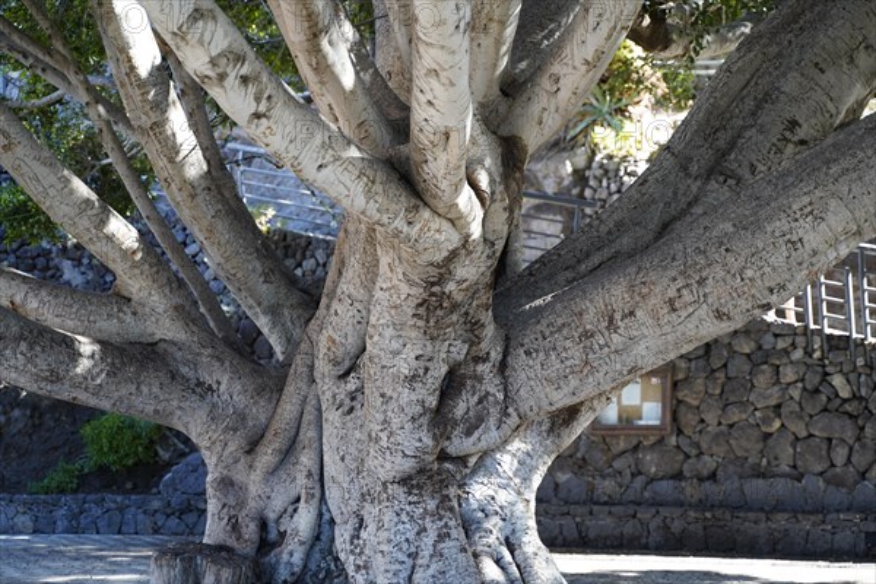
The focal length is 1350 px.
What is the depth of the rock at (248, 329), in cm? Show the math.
Endpoints: (240, 320), (255, 341)
True size ≈ 29.8 cm
Size in the image = √((255 - 240)² + (341 - 320)²) = 26 px
Distance from the camera = focal length · true size / size in the image = 1350 · 29.8 / 26 = 1547.3 cm
